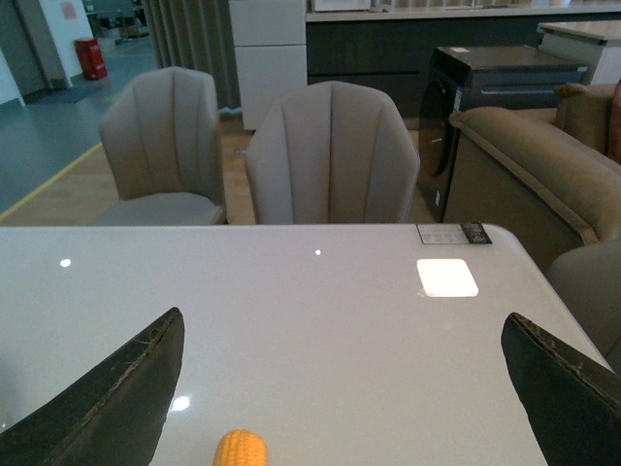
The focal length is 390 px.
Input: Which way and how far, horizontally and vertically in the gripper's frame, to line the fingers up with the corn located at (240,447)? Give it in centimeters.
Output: 7.1 centimeters to the left; 26.2 centimeters down
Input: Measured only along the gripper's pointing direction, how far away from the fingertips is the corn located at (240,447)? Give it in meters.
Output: 0.126 meters
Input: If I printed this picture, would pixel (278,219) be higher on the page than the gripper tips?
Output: yes
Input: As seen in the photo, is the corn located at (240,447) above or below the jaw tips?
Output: below
